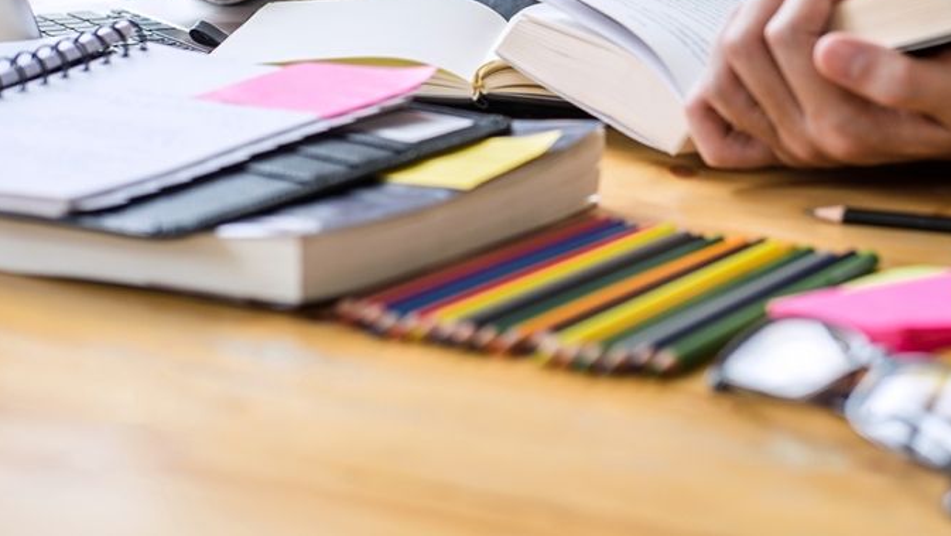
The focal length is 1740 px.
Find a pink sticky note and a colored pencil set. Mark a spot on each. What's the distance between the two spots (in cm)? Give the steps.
Pink sticky note: pixel (936, 311), depth ≈ 53.9 cm
Colored pencil set: pixel (601, 294), depth ≈ 56.6 cm
Gap in the image plane ≈ 10.4 cm
Depth gap = 56.6 - 53.9 = 2.7 cm
Straight-line distance = sqrt(gap in the image plane^2 + depth gap^2) = sqrt(10.4^2 + 2.7^2) = 10.7 cm
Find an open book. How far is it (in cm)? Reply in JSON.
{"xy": [920, 9], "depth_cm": 64.3}
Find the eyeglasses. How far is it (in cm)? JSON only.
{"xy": [898, 406], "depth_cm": 48.3}
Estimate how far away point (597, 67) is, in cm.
76.3
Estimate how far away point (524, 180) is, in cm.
63.9
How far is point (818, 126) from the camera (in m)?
0.677
